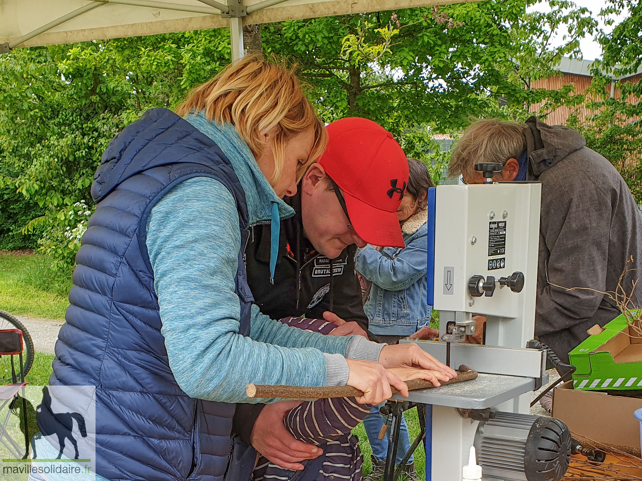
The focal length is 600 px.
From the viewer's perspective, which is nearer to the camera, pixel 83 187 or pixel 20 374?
pixel 20 374

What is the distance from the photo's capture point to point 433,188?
1.43 metres

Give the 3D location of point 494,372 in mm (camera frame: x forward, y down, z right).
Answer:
(1484, 324, 428)

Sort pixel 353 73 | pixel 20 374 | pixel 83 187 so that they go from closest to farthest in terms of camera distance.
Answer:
1. pixel 20 374
2. pixel 353 73
3. pixel 83 187

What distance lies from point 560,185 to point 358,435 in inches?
88.7

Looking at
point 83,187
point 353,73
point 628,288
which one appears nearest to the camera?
point 628,288

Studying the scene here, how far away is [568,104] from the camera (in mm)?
7031

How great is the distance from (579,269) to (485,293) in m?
0.78

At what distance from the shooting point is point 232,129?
1.12 metres

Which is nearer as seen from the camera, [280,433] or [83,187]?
[280,433]

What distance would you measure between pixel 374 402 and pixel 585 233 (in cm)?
132

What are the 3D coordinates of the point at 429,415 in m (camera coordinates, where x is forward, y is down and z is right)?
(1.38, 0.40, 0.25)

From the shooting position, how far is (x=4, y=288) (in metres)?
8.30

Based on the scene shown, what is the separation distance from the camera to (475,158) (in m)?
2.29

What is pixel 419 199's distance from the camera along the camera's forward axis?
296 cm

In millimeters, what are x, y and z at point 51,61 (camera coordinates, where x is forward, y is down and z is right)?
(6637, -1976, -2962)

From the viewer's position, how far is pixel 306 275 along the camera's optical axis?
1717 mm

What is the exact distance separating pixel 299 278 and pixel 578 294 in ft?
3.26

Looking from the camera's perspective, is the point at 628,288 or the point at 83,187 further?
the point at 83,187

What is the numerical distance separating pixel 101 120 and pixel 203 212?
23.8ft

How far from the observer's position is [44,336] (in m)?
6.05

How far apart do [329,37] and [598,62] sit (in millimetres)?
4627

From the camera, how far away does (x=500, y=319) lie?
157cm
